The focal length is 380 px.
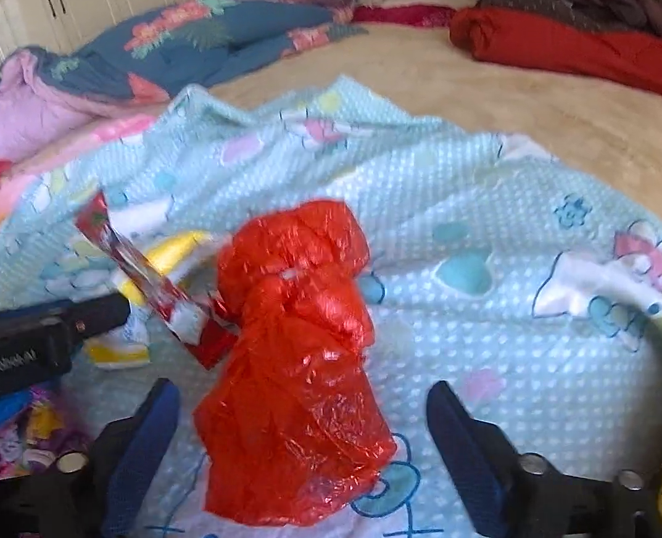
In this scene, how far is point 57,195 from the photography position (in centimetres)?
34.2

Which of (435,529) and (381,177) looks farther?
(381,177)

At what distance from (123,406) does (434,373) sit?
0.151m

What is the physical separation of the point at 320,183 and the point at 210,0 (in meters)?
0.782

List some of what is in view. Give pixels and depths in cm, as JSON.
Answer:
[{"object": "red plastic bag", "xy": [300, 376], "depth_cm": 12.5}]

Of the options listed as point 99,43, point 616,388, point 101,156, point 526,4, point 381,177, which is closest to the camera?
point 616,388

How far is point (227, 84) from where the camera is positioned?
67.5cm

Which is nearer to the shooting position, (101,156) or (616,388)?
(616,388)

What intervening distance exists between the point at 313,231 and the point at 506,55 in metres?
0.552

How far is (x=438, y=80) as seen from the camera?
0.474m

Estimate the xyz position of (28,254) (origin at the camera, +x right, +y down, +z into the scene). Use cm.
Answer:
(-29.3, -1.9, 28.3)

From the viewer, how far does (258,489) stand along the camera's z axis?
9.3 centimetres

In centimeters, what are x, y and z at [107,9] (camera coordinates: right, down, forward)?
(-145.9, -180.2, 178.0)

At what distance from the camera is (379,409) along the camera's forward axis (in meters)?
0.127

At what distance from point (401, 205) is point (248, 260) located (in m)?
0.118

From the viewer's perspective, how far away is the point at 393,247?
213 millimetres

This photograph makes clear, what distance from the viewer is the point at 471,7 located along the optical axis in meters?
0.582

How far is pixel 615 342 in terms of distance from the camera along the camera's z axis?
0.135 metres
